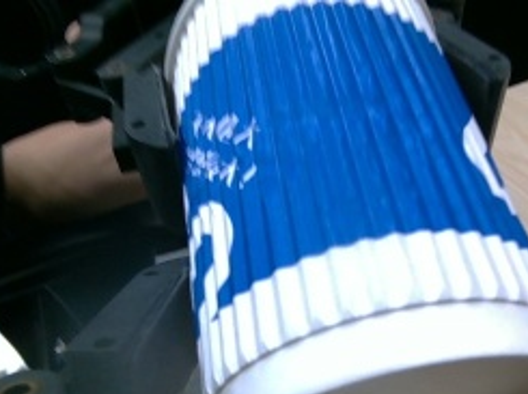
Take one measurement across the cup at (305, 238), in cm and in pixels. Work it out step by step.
Physical span ≈ 5.7 cm
Endpoints: (190, 253), (516, 213)
Span in the image = √((516 - 190)² + (253 - 213)²) = 328 px
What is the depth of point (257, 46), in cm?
9.3
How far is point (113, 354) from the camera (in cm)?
6.3
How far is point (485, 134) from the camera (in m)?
0.114
